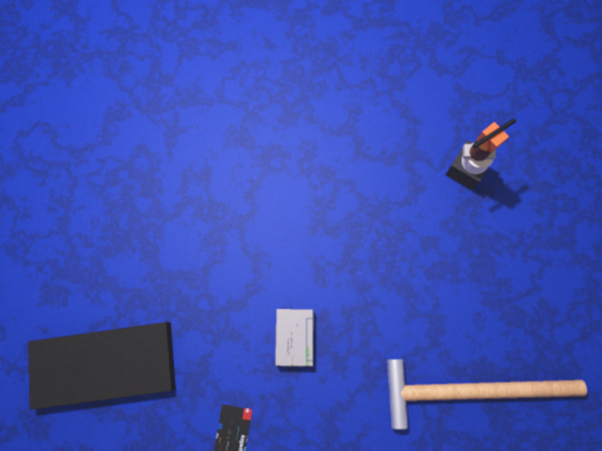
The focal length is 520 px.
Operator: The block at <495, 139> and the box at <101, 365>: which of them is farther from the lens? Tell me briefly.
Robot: The box sits farther back.
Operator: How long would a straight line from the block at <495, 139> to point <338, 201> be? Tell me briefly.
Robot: I get 0.302 meters.
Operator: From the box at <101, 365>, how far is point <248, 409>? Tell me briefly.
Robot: Close to 0.268 meters.
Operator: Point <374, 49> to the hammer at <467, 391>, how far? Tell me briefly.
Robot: Around 0.657 meters.
